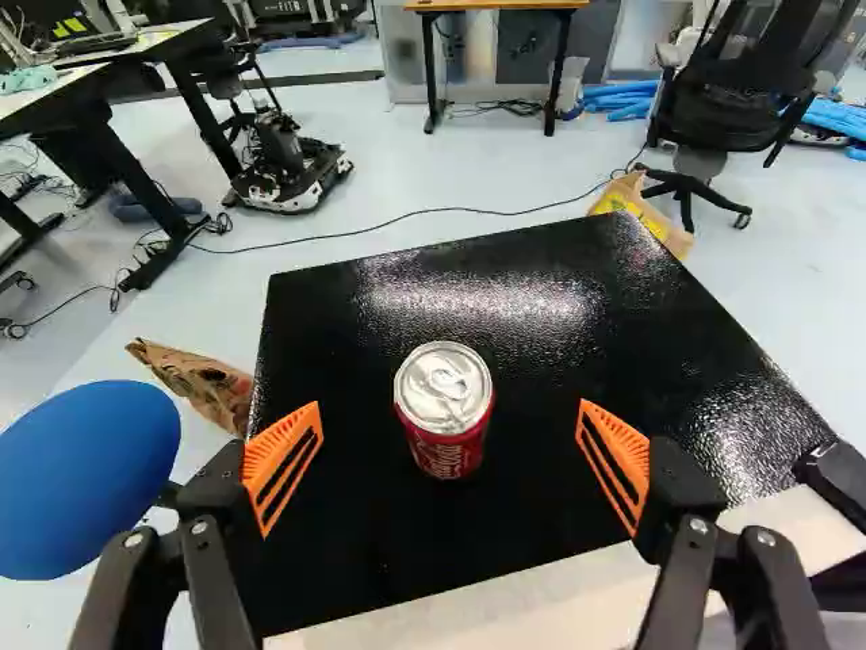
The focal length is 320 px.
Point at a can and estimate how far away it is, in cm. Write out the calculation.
Pixel: (447, 413)
Edge pixels: (395, 410), (491, 410)
Span in pixels = 491 − 395 = 96 px
Real span ≈ 5.2 cm
Distance = focal length × real span ÷ span in pixels = 320 × 5.2 ÷ 96 = 17.3 cm
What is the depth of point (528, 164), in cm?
208.9
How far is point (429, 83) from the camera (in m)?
2.296
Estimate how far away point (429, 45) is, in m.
2.107
